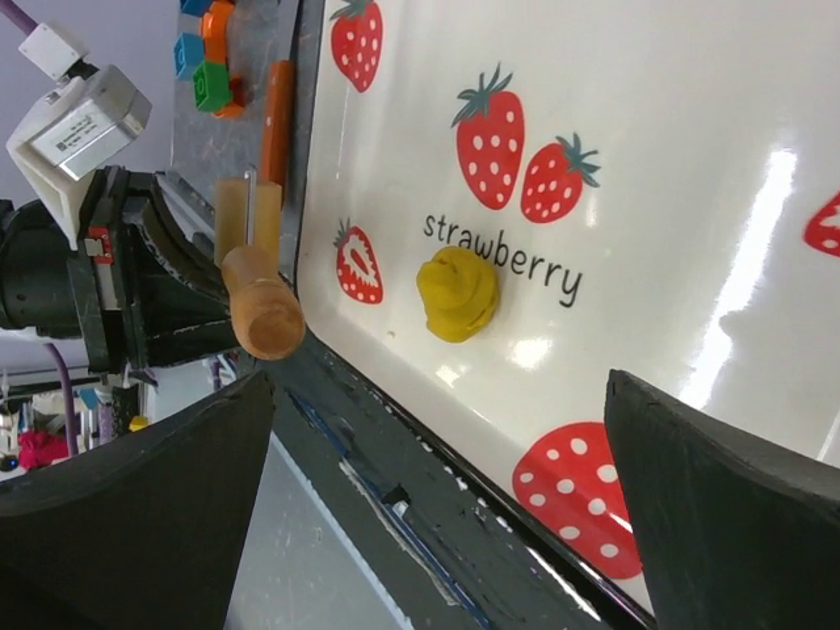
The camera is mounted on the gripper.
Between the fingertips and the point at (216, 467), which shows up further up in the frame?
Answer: the fingertips
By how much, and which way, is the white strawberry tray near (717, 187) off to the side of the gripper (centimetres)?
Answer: right: 9.3cm
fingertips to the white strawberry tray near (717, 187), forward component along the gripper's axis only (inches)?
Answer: 2.8in
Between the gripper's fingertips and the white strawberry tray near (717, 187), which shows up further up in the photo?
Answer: the white strawberry tray near (717, 187)
